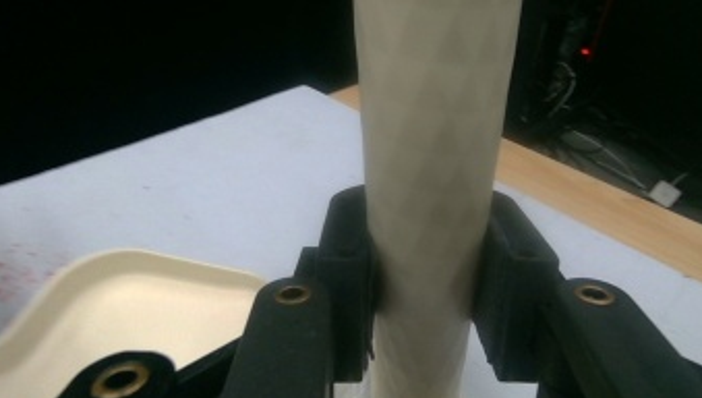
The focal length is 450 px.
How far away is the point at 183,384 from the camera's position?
0.213ft

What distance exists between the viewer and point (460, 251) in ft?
0.267

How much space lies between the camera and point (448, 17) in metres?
0.058

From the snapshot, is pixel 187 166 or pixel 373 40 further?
pixel 187 166

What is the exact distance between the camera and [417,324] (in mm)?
92

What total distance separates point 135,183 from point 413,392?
30.5cm

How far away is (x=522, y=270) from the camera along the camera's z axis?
0.245 ft

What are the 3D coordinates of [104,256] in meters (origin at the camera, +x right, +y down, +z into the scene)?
(-0.139, 0.033, 0.264)

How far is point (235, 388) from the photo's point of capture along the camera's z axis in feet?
0.176

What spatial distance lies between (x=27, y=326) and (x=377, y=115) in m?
0.245

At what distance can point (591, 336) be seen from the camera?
0.059 meters

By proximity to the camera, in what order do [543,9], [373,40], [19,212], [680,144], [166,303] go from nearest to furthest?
[373,40] → [166,303] → [19,212] → [543,9] → [680,144]

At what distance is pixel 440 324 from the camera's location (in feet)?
0.303

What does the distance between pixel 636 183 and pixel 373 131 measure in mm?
1770

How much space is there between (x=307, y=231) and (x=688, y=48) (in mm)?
1607

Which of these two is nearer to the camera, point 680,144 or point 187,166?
point 187,166

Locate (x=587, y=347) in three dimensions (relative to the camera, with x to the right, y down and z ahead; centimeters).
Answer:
(3.2, 2.0, 5.8)

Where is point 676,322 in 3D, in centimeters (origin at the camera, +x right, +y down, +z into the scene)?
(18.7, 7.1, 24.3)

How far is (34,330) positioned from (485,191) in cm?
25.2

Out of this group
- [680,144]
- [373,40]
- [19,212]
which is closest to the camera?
[373,40]

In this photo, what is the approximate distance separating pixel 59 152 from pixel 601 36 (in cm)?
180.9

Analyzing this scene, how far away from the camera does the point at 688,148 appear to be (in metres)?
1.428
